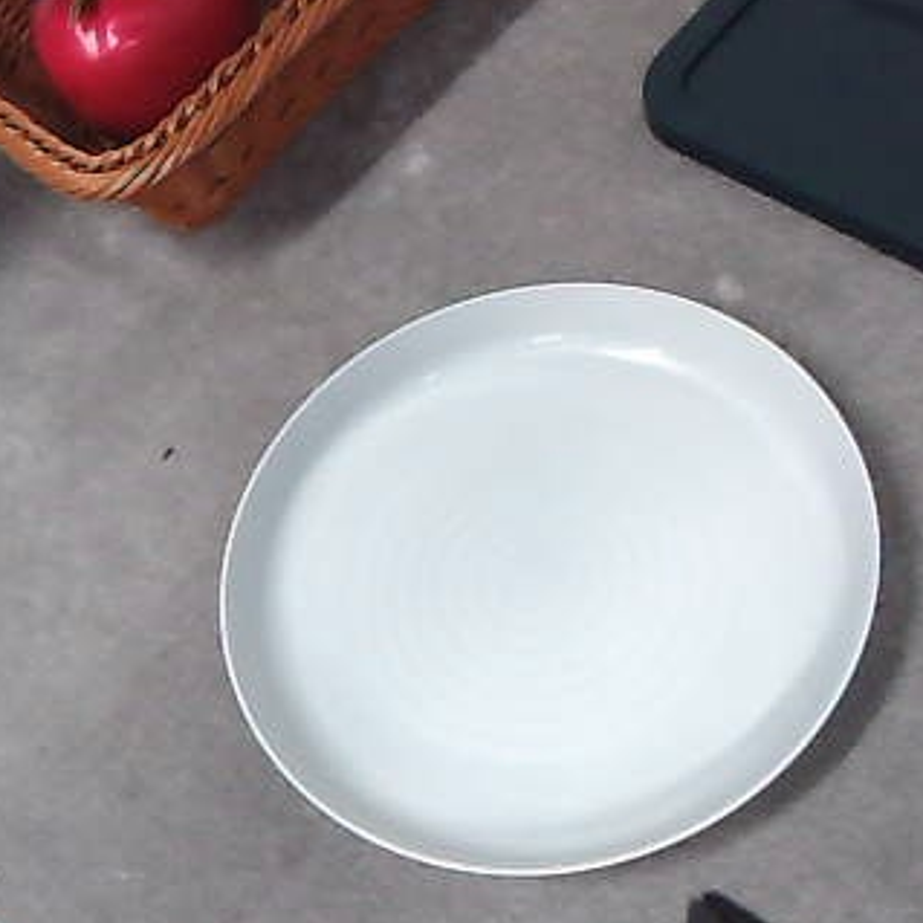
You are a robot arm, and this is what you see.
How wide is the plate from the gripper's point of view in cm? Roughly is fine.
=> 19 cm
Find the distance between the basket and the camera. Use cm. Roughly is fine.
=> 45 cm
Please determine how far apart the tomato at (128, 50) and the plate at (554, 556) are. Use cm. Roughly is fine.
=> 25 cm
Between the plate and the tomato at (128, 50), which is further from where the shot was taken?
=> The tomato
